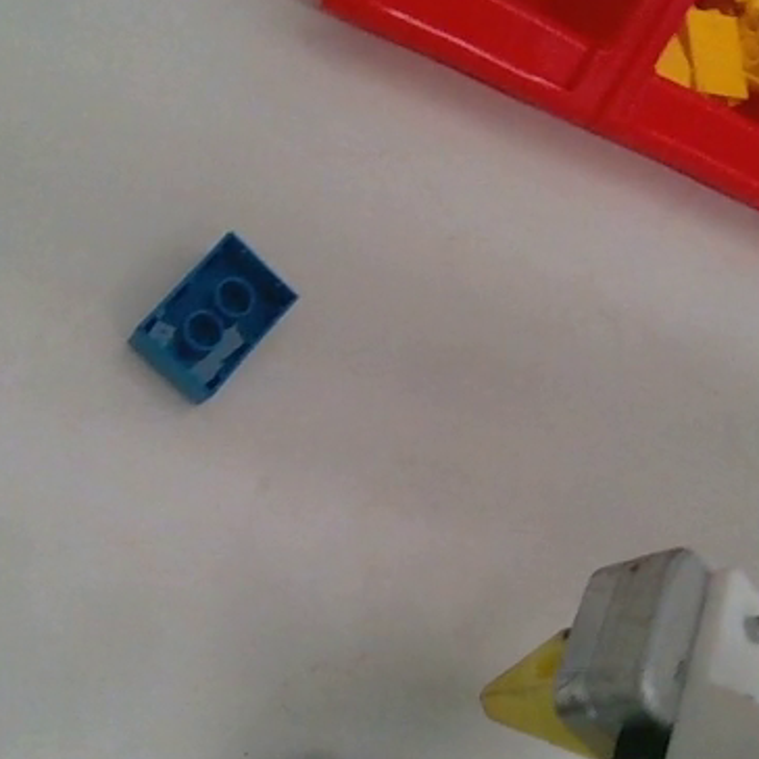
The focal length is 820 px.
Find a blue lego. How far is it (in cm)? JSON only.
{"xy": [201, 332], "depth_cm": 26.6}
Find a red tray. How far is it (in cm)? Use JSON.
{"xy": [572, 46], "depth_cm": 31.2}
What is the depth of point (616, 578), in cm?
17.6
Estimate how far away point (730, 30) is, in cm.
36.3
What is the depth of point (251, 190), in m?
0.299
